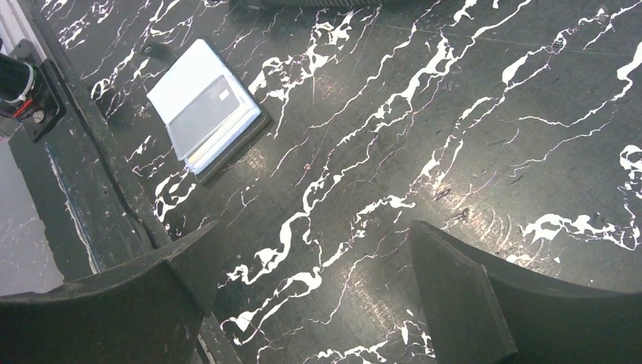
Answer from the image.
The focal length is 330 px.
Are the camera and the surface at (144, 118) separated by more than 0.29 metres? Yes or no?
Yes.
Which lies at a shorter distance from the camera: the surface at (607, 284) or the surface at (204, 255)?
surface at (204, 255)
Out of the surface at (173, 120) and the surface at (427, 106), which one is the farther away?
surface at (173, 120)
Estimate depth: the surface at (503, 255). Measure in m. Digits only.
0.236
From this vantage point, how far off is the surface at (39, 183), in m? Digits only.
0.449
